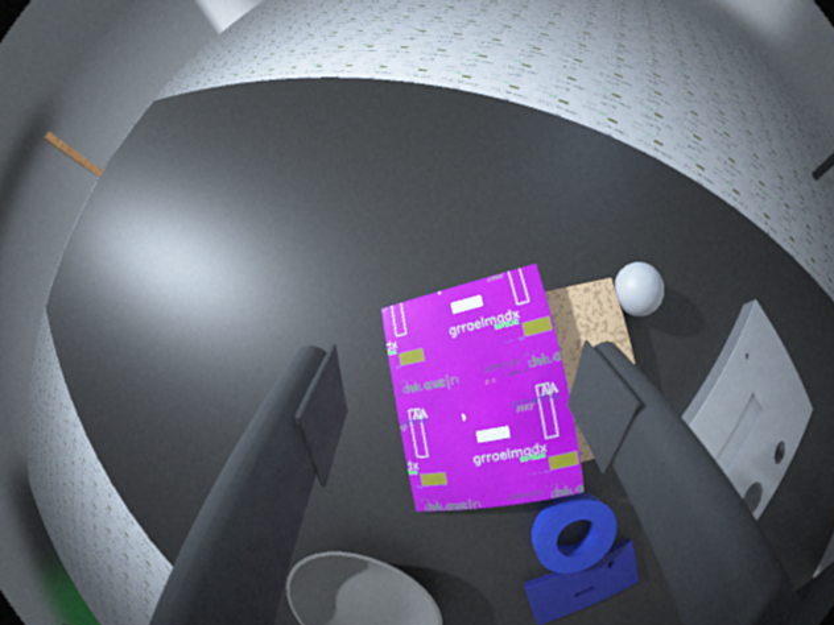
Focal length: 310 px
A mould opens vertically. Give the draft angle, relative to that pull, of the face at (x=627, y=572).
approximately 90 degrees
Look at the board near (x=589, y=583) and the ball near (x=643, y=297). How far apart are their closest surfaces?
approximately 18 centimetres
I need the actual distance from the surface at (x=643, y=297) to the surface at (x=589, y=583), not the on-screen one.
approximately 22 centimetres
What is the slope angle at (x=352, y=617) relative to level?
approximately 2 degrees
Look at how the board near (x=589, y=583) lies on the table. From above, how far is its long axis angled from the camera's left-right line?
approximately 19 degrees
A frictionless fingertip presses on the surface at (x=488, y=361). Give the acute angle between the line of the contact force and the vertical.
approximately 13 degrees
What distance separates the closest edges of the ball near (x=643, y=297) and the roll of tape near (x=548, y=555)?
approximately 14 centimetres
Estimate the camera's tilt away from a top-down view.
approximately 17 degrees
